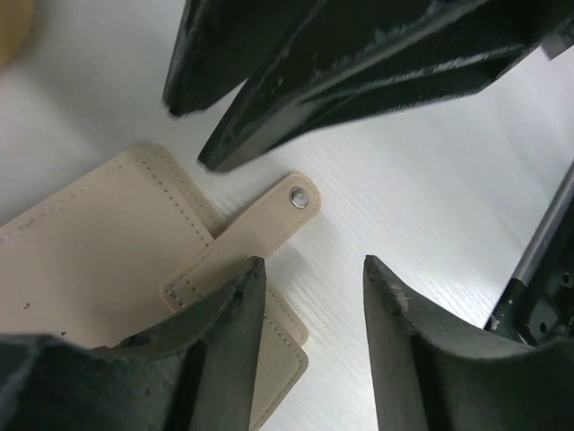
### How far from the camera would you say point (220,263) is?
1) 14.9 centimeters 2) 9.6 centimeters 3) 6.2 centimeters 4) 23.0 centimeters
1

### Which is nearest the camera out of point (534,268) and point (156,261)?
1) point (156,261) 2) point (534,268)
1

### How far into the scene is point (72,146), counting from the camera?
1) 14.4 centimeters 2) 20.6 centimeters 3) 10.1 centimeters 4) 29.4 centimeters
1

